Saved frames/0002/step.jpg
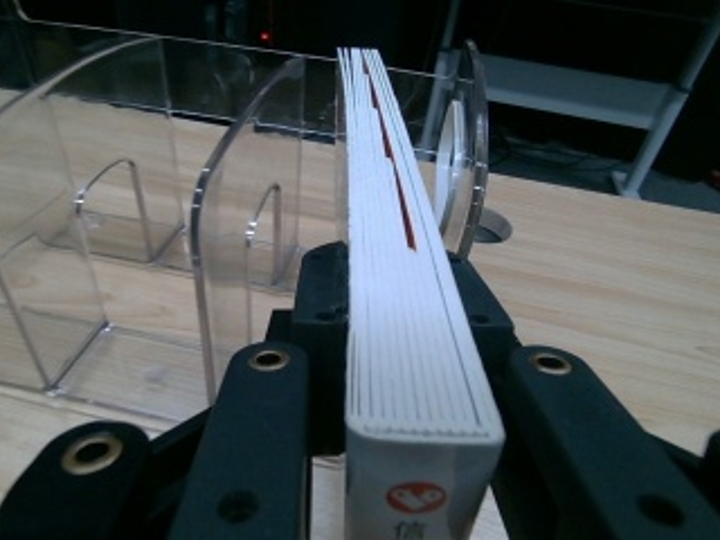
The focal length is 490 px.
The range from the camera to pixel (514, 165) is one hundred ninety-two centimetres.
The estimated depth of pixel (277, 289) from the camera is twenty-nine centimetres.
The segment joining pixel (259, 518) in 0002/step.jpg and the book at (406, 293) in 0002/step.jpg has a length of four centimetres.
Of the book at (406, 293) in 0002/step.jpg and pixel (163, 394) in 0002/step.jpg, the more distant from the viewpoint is pixel (163, 394) in 0002/step.jpg.
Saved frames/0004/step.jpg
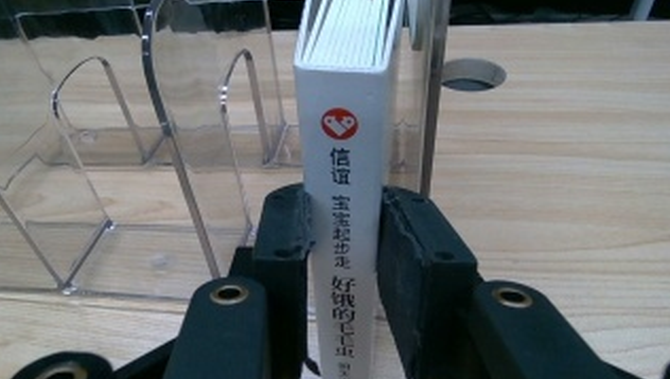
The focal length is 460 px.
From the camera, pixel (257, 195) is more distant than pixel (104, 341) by six centimetres.
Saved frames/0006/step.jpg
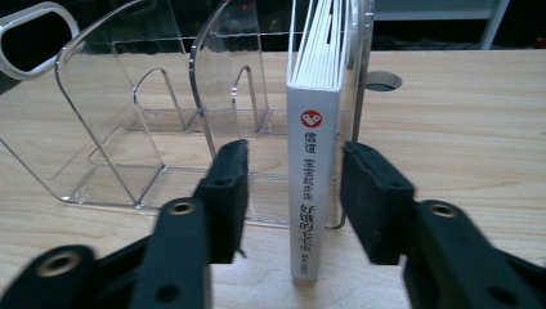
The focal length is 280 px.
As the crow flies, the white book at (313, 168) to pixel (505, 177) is twenty centimetres.
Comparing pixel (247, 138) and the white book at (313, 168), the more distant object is pixel (247, 138).
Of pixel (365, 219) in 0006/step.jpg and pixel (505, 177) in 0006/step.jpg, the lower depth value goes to pixel (365, 219) in 0006/step.jpg.
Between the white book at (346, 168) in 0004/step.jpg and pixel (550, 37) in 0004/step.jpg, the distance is thirty-four centimetres.
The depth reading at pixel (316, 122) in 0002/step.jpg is twenty-six centimetres.
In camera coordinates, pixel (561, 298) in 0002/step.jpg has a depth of thirty-one centimetres.
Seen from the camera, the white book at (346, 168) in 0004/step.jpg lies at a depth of nine centimetres.
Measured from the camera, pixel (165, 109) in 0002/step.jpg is twenty-seven centimetres away.
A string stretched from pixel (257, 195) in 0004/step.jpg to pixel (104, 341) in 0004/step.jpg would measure eleven centimetres.
